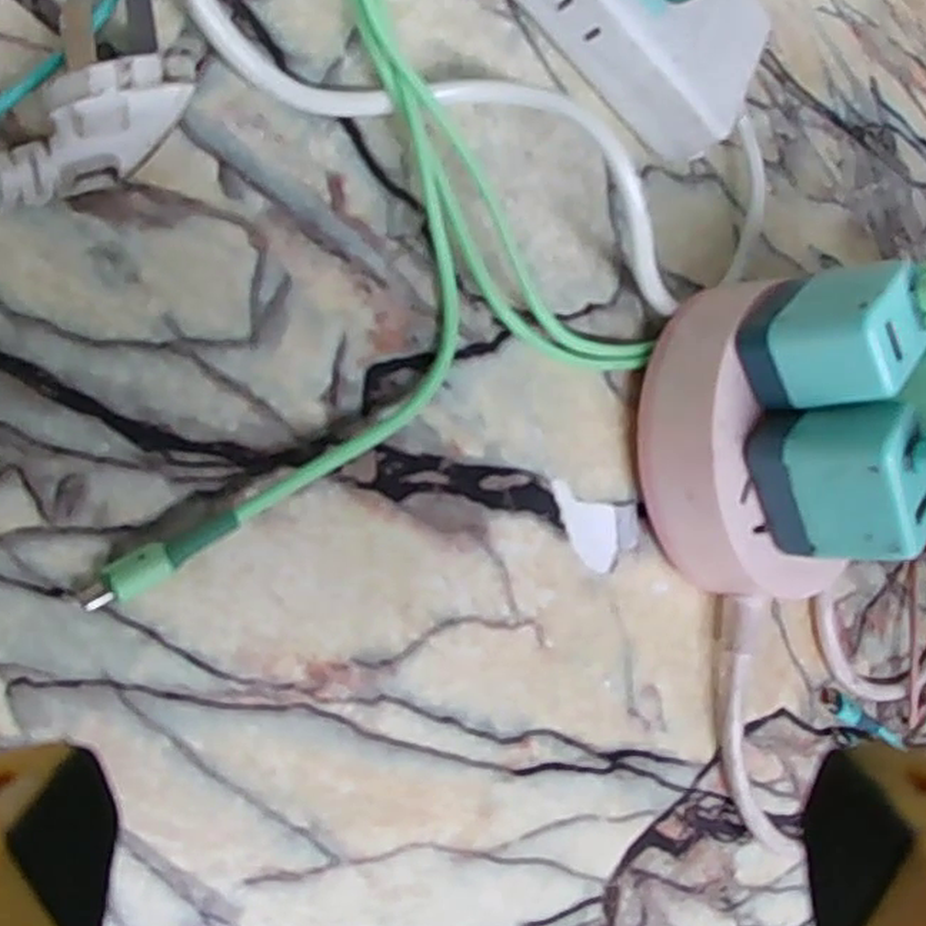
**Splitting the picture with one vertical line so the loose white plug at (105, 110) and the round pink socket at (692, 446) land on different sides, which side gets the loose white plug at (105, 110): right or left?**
Left.

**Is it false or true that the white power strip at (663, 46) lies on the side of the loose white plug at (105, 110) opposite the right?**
False.

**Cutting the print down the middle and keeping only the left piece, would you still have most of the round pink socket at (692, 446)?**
No.

